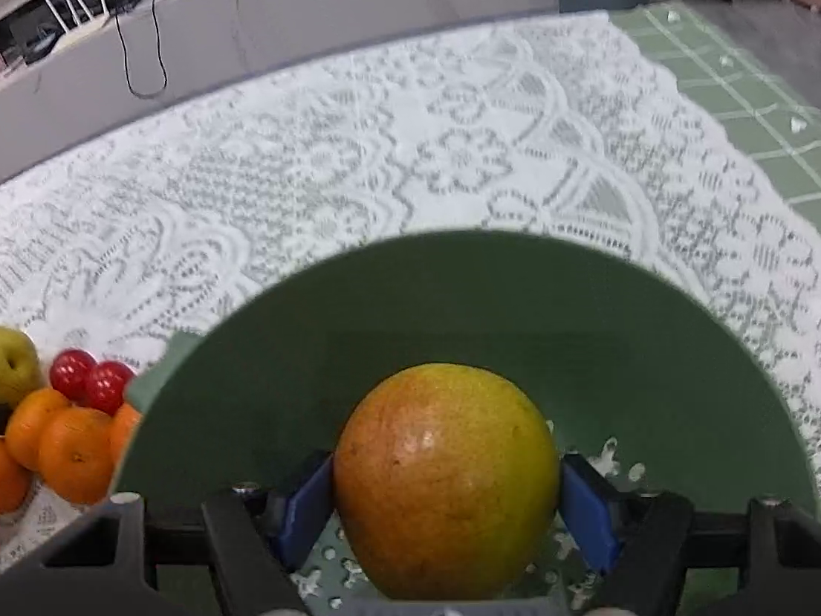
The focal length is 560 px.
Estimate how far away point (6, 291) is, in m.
0.347
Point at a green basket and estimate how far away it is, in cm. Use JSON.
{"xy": [611, 349], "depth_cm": 18.2}
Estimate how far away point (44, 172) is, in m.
0.458
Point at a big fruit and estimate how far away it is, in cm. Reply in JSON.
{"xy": [446, 467], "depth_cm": 11.1}
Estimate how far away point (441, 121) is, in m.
0.371
